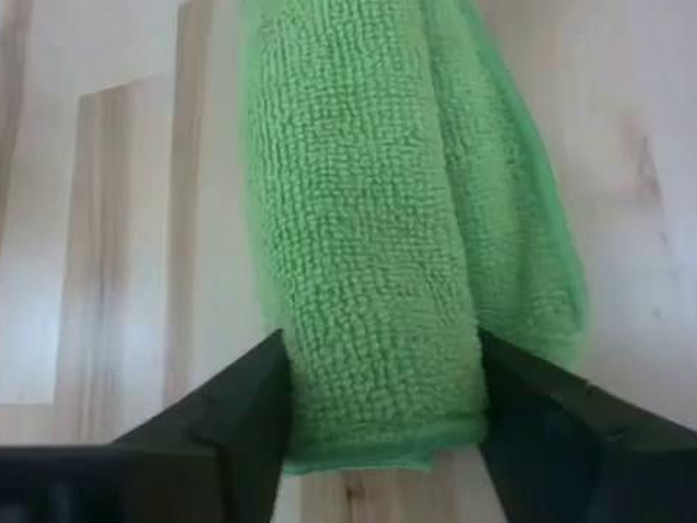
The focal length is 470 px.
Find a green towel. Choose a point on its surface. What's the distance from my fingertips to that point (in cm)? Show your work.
Where the fingertips would meet: pixel (376, 343), depth ≈ 10.9 cm
Green towel: pixel (414, 252), depth ≈ 9.2 cm
Forward = object depth − fingertip depth = 9.2 − 10.9 = -1.7 cm
Right of the fingertips ≈ 0.6 cm
Down from the fingertips ≈ -2.1 cm
Distance = √(forward² + right² + down²) = √((-1.7)² + 0.6² + (-2.1)²) = 2.8 cm
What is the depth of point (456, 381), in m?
0.087
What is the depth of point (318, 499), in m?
0.117
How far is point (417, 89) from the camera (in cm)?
10.1
